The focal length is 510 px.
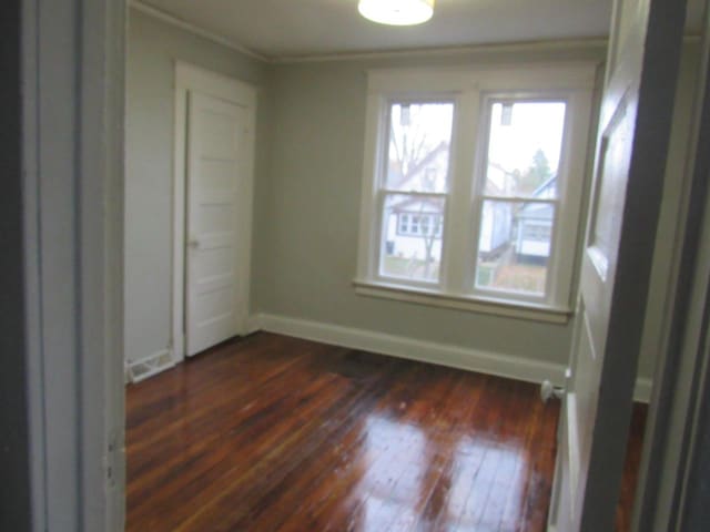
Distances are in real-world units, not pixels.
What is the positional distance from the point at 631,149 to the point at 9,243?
27.8 inches

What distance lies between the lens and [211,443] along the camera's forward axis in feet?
8.95

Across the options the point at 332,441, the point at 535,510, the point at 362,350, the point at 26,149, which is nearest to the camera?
the point at 26,149

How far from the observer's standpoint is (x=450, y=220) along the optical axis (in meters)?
3.99

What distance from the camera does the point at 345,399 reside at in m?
3.38

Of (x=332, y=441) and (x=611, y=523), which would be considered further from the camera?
(x=332, y=441)

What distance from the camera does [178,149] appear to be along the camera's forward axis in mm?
3604

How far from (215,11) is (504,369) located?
10.7 ft

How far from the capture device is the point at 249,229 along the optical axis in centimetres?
448

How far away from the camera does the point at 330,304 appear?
4.53 m

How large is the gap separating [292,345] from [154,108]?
85.7 inches

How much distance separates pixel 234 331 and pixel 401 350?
1.48 m

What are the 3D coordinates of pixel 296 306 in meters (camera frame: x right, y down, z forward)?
(-0.54, 0.37, 4.68)

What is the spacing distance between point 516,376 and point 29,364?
147 inches

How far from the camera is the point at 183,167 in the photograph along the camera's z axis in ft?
12.1

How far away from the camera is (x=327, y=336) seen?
14.9 ft

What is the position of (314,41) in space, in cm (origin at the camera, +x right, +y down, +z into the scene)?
(-30, -169, 384)

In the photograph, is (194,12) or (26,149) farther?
(194,12)

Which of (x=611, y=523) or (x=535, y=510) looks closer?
(x=611, y=523)

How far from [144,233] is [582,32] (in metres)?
3.17

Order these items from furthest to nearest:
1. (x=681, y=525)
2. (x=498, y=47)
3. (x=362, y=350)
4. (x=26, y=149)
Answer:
1. (x=362, y=350)
2. (x=498, y=47)
3. (x=26, y=149)
4. (x=681, y=525)

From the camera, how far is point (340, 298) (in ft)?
14.7

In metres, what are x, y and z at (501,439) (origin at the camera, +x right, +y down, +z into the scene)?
(0.85, 1.01, 2.96)
